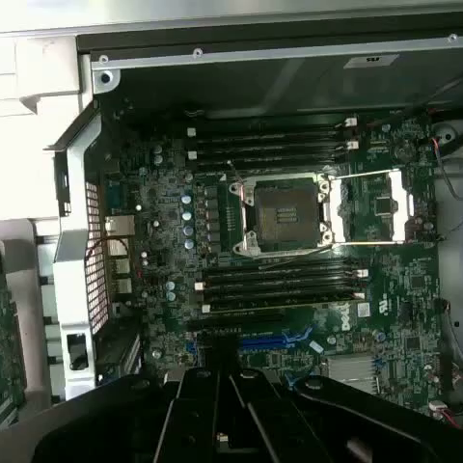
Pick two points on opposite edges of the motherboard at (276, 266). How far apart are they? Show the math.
Actual span ≈ 30.3 cm
Opposite edges: (113, 272), (437, 261)
Apparent span = sqrt((437 - 113)^2 + (272 - 261)^2) = 324 px
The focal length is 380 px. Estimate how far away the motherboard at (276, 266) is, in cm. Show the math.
Distance = focal length * actual span / apparent span = 380 * 30.3 / 324 = 35.5 cm
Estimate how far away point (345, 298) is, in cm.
34.1
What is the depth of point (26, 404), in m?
0.34
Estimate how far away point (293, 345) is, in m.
0.34
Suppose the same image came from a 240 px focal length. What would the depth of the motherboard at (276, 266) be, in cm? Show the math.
Distance = focal length * actual span / apparent span = 240 * 30.3 / 324 = 22.4 cm
